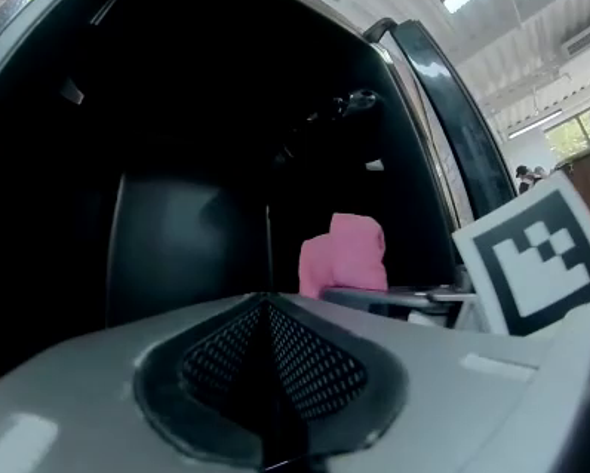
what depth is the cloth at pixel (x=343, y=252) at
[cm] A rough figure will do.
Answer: Depth: 19 centimetres.
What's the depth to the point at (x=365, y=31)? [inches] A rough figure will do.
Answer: 9 inches or so.
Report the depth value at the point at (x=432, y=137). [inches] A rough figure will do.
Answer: I'd say 9 inches.
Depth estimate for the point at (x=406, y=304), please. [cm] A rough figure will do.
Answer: Around 13 centimetres.
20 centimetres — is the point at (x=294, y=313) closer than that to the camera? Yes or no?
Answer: yes
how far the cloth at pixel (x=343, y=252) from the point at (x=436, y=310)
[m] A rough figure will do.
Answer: It comes to 0.09 metres.
